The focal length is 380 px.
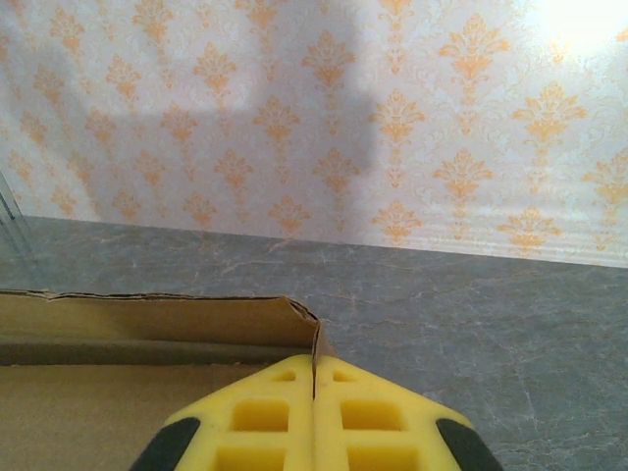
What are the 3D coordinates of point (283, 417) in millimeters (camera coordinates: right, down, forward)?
(-7, 35, 71)

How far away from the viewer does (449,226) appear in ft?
1.457

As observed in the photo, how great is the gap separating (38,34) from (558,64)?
0.630m

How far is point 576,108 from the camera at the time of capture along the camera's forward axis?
13.79 inches

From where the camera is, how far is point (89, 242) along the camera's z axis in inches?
22.84

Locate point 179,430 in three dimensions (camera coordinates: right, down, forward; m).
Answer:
(-0.022, 0.032, 0.061)

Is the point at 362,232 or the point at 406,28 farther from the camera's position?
the point at 362,232

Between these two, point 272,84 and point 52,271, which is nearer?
point 272,84

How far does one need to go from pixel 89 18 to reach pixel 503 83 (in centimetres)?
49.4

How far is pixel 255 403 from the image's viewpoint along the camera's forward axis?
7.1cm

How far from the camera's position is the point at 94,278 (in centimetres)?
48.7

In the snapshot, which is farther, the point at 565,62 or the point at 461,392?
the point at 565,62

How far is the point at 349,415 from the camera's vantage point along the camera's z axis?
0.070 m

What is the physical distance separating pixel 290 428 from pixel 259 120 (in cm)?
44.1

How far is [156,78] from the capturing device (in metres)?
0.485

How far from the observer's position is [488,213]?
0.422 metres

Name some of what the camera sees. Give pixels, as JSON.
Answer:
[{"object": "paper box", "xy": [148, 320]}]

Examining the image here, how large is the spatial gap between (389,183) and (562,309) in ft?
0.702
